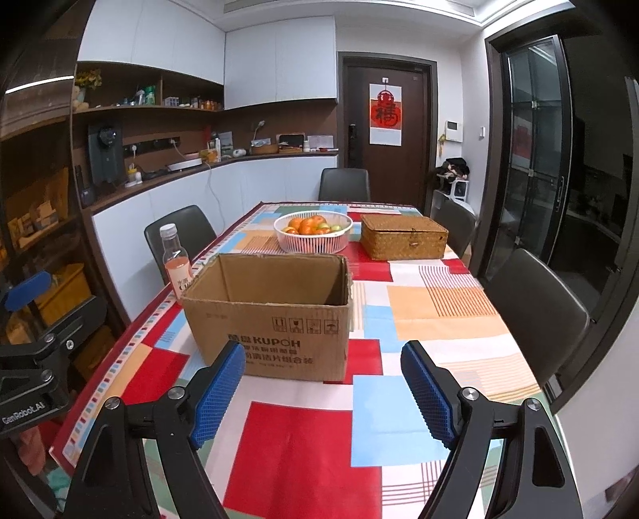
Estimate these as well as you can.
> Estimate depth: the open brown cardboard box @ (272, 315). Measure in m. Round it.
Estimated at 0.29 m.
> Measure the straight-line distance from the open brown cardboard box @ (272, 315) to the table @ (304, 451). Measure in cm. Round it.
Just about 19 cm.
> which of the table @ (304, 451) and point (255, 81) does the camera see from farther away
Point (255, 81) is more distant.
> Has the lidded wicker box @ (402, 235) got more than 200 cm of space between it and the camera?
No
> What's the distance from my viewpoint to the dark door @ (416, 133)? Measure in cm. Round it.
Maybe 211 cm.
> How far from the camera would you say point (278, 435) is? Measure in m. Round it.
Depth: 0.28 m.
